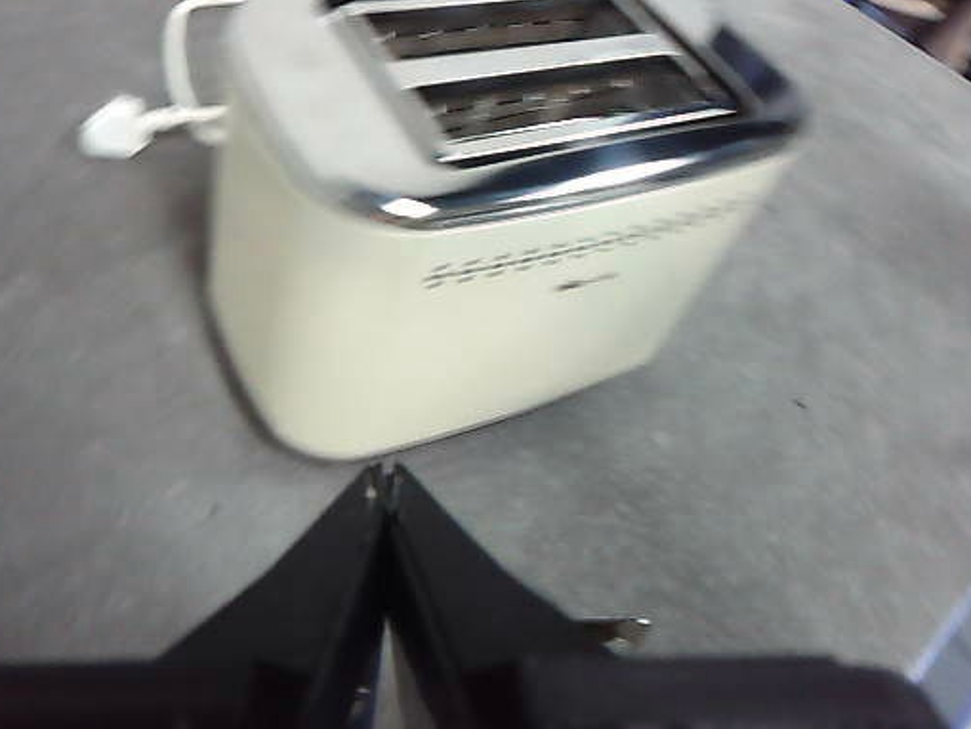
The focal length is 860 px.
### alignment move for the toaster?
Just 38 mm right and 12 mm up.

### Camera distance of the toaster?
The camera is 310 mm from the toaster.

